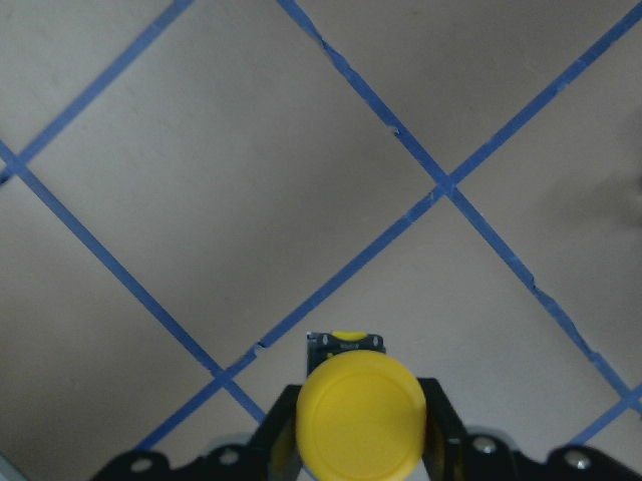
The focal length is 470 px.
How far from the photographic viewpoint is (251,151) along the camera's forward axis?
366 mm

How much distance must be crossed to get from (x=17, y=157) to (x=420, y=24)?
0.331 m

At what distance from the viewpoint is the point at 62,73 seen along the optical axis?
1.180ft

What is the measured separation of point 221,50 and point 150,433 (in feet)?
1.050

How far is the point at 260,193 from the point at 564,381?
294 millimetres

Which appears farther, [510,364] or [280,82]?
[510,364]

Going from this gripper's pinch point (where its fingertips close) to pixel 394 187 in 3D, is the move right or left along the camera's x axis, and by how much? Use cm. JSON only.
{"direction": "right", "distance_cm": 4.5}

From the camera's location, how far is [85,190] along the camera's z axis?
0.371 metres

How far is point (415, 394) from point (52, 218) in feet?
1.134

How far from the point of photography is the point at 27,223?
14.76 inches

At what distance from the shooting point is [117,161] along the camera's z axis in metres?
0.368

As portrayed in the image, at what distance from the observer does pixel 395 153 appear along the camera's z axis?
14.34 inches

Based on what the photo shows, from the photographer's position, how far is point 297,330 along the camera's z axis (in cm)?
38.4

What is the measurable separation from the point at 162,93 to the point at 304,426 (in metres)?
0.304

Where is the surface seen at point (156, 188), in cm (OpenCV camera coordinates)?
(-13.2, -4.1, 37.0)

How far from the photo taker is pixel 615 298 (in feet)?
1.238

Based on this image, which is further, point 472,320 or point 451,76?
point 472,320

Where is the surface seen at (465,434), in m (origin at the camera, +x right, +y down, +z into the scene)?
(0.037, 0.050, 0.119)

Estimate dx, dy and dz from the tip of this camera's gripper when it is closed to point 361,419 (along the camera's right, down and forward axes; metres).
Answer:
(-0.001, -0.005, -0.024)

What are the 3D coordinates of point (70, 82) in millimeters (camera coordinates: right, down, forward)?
(-196, -123, 360)

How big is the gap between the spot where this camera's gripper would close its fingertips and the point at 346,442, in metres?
0.026

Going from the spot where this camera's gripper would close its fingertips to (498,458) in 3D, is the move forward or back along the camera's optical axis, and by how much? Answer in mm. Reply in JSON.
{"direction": "back", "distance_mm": 53}

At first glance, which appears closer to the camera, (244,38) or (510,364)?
(244,38)

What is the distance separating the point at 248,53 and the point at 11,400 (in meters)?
0.351

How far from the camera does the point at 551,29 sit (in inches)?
13.81
